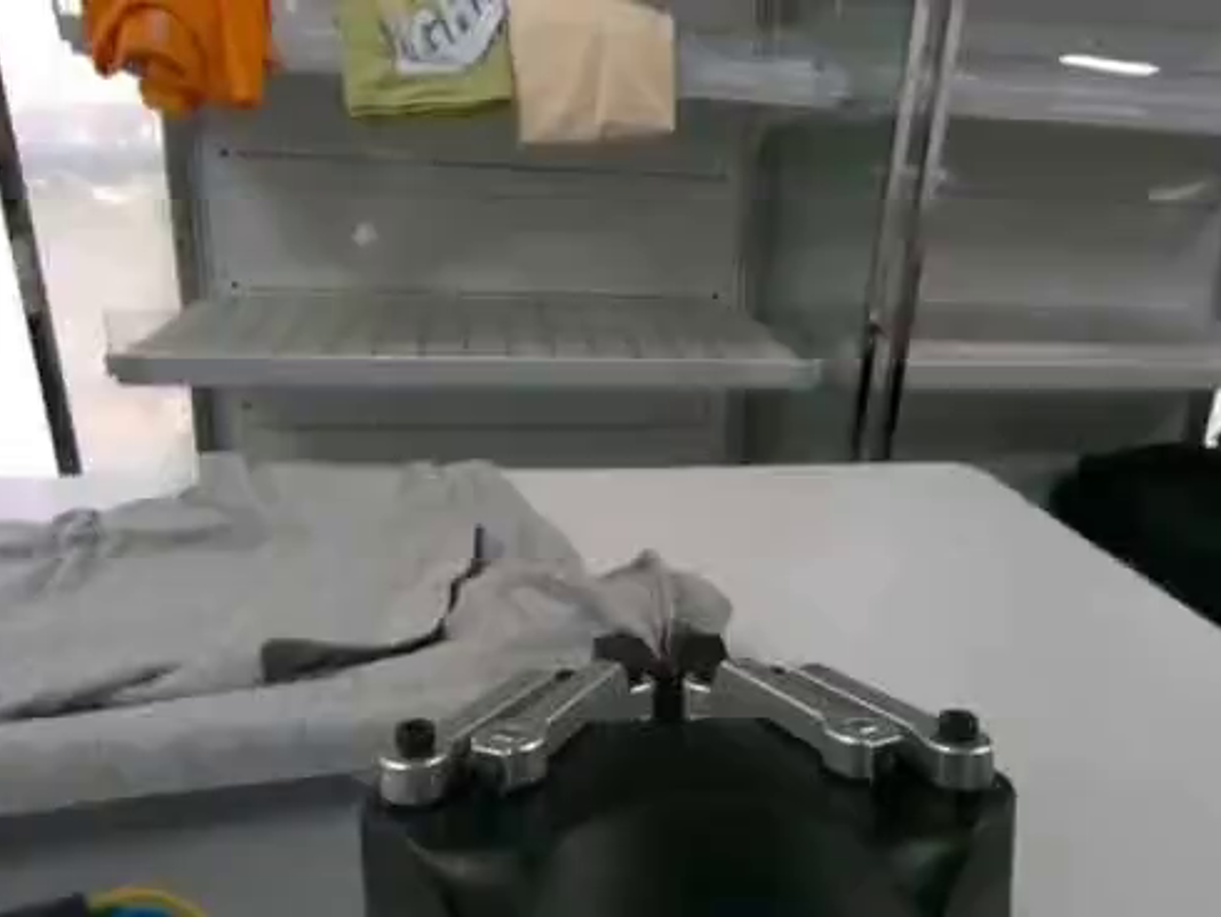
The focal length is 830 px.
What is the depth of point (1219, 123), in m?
1.188
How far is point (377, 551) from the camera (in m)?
0.418
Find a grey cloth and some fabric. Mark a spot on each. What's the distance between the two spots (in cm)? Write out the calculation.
Grey cloth: pixel (113, 609), depth ~ 36.5 cm
Fabric: pixel (422, 46), depth ~ 92.7 cm
Difference in the image plane ~ 54.3 cm
Depth difference = 92.7 - 36.5 = 56.2 cm
Total distance = sqrt(difference in the image plane**2 + depth difference**2) = sqrt(54.3**2 + 56.2**2) = 78.1 cm
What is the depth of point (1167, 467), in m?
1.394
